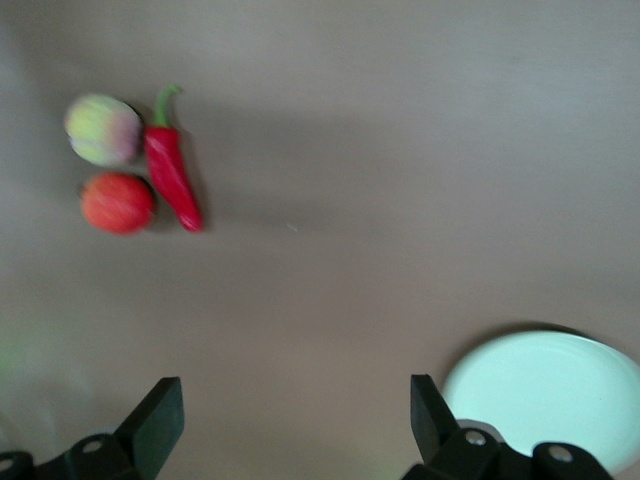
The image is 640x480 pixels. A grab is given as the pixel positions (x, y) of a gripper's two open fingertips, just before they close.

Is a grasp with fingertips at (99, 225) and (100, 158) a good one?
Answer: No

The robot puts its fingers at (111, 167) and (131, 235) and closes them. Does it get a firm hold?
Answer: Yes

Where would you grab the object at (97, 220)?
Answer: [[109, 167], [127, 236]]

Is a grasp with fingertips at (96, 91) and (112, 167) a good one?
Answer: Yes

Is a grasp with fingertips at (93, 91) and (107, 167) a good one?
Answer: Yes

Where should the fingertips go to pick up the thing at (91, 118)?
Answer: [[98, 89], [117, 168]]

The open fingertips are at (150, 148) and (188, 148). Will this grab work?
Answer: Yes

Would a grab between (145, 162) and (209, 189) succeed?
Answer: Yes

